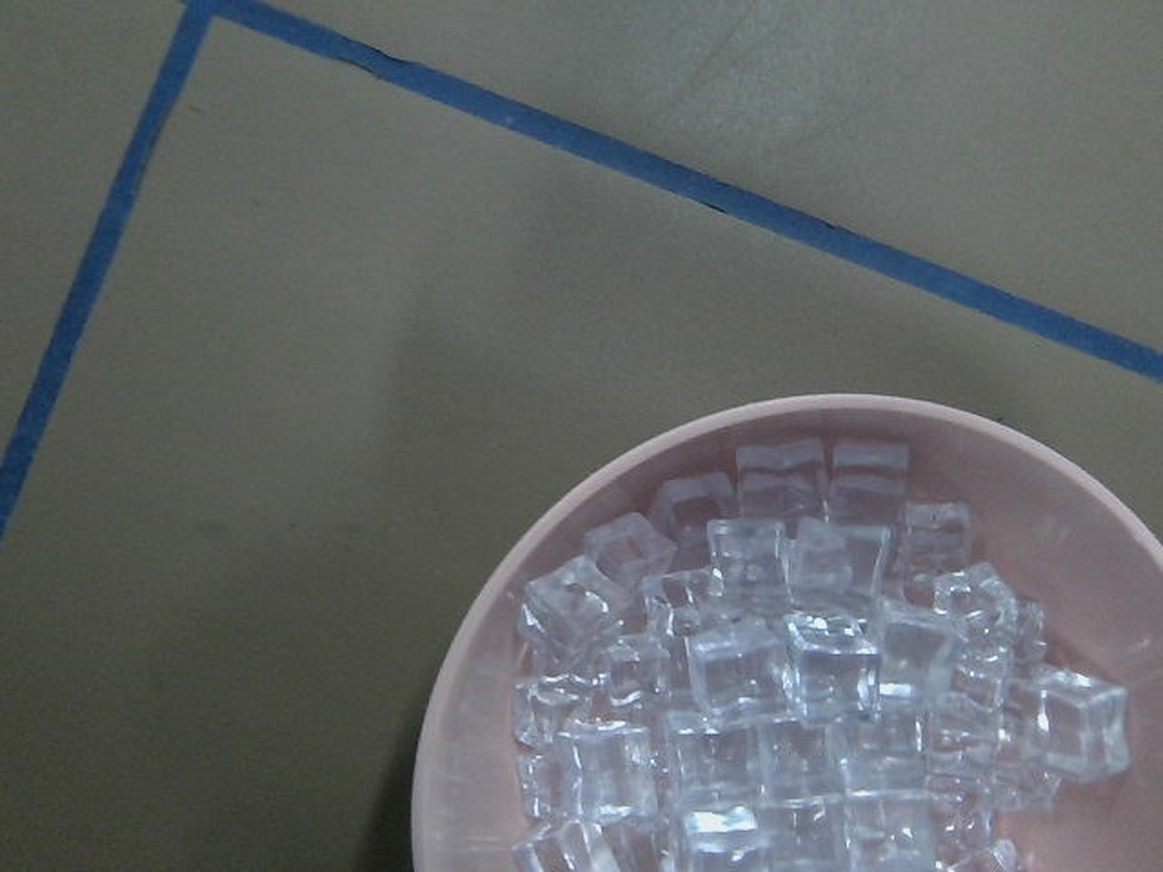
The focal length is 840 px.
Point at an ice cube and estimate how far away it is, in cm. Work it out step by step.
Location: (829, 676)
Endpoints: (789, 666), (878, 666)
Size in the image = 878 - 789 = 89 px
True size ~ 2.5 cm
Distance = focal length * true size / size in the image = 840 * 2.5 / 89 = 23.6 cm
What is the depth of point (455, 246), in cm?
29.4
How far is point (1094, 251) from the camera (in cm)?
30.1
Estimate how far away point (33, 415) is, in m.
0.29
